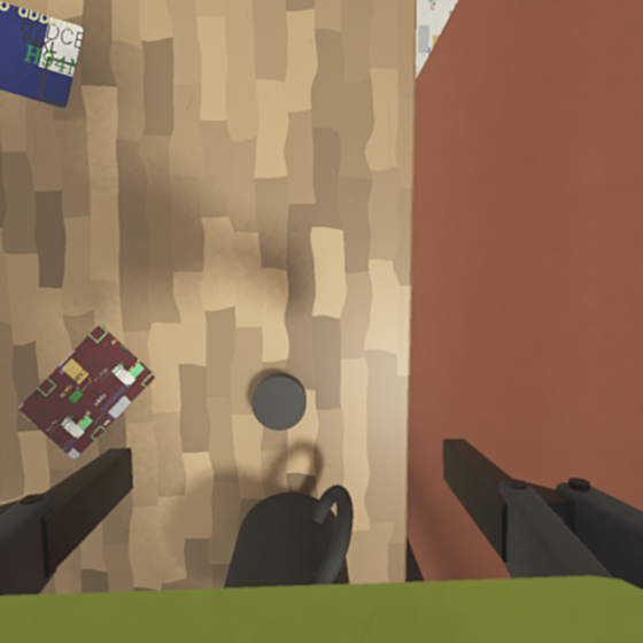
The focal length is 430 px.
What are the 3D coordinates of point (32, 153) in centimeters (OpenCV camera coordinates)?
(-19.5, -11.4, 29.3)

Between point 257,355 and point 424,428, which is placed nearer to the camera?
point 257,355

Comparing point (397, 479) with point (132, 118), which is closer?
point (132, 118)

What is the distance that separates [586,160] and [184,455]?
1.277 ft

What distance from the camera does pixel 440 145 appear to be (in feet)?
2.411

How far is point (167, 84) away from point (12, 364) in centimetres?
22.2

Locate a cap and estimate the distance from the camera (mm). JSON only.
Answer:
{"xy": [279, 402], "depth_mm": 299}

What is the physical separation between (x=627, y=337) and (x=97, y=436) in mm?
384

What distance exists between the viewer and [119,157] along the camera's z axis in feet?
0.969

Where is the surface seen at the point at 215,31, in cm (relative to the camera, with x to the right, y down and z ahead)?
(-7.1, -19.4, 29.0)

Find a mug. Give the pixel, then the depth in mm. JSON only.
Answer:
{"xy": [294, 541], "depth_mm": 261}

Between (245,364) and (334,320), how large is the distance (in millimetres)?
71

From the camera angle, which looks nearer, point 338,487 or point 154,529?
point 338,487

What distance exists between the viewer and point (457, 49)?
0.650 metres

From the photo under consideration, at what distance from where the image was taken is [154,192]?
0.298 m

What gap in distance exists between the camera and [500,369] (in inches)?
20.01

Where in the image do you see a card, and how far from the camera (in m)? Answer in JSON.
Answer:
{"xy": [86, 392], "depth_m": 0.309}

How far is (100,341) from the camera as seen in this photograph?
0.306 meters

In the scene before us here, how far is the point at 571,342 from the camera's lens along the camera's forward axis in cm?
37.1

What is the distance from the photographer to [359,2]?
29.1 centimetres
